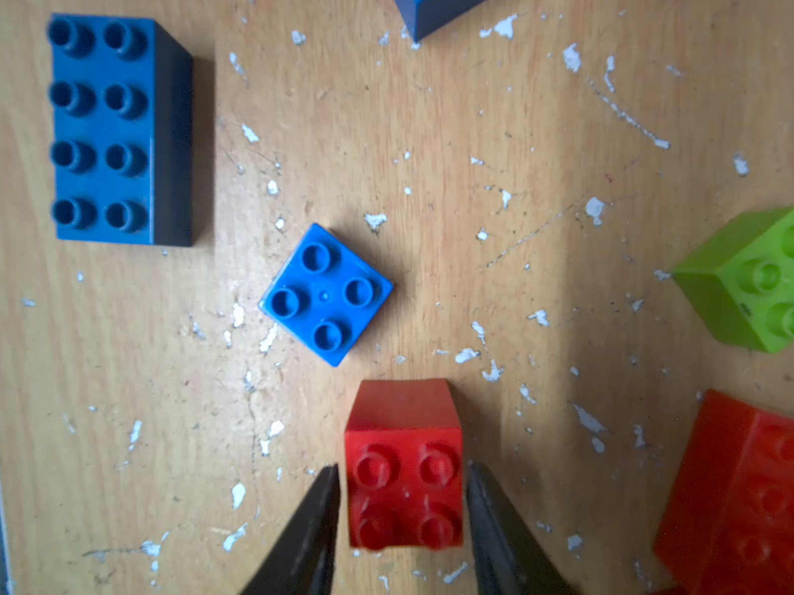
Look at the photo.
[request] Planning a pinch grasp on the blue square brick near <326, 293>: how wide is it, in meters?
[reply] 0.031 meters
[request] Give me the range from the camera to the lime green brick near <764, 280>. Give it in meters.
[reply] 0.101 meters
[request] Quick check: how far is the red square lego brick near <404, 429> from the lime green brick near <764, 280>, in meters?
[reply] 0.115 meters
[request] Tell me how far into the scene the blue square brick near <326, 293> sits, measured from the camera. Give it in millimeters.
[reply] 104 millimeters
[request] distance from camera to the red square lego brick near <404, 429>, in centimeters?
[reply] 8.8 centimeters
